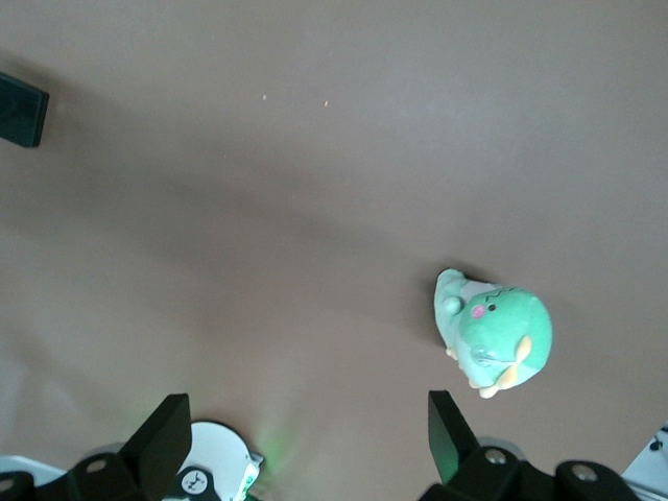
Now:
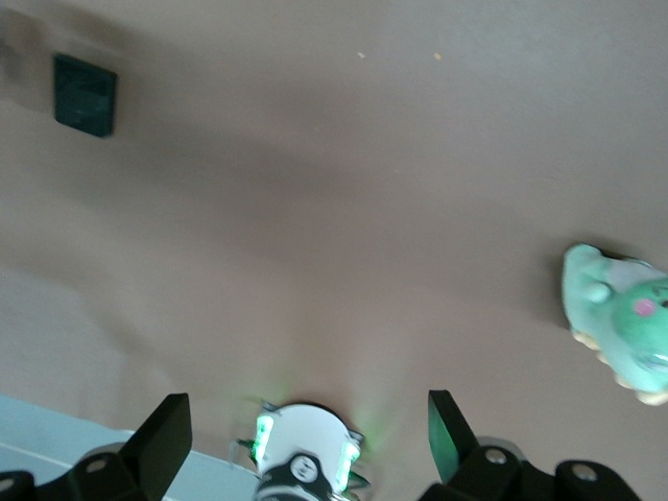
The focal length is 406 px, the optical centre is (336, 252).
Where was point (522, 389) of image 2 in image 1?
[410, 407]
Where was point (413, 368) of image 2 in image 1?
[311, 385]
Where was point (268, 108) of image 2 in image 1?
[184, 134]
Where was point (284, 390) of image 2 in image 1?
hidden
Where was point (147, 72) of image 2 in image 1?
[78, 95]
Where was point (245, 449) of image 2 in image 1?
hidden
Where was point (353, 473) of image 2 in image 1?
[254, 499]
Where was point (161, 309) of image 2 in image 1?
[69, 319]
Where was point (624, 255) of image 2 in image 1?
[483, 278]
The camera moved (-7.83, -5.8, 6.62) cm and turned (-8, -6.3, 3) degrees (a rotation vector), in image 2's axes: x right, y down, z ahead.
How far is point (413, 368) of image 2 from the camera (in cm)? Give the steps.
Same point in image 1: (311, 385)
Lens distortion: small
Corrected for the turn = (311, 385) rotated by (8, 6.3, -3) degrees = (361, 325)
Parallax in x = 361 - 413 = -52 px
Pixels from centre = 361 - 336 = 25 px
Depth = (focal length × move right - pixels from centre × move ahead) / parallax = (406 × (-7.83) - 25 × 6.62) / (-52) = (-3178.98 - 165.5) / (-52) = -3344.48 / (-52) = 64.3 cm
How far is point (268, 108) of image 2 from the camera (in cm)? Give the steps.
Same point in image 1: (184, 134)
Lens distortion: small
Corrected for the turn = (184, 134) rotated by (8, 6.3, -3) degrees = (219, 82)
Parallax in x = 219 - 268 = -49 px
Pixels from centre = 219 - 336 = -117 px
Depth = (focal length × move right - pixels from centre × move ahead) / parallax = (406 × (-7.83) - (-117) × 6.62) / (-49) = (-3178.98 - (-774.54)) / (-49) = -2404.44 / (-49) = 49.1 cm
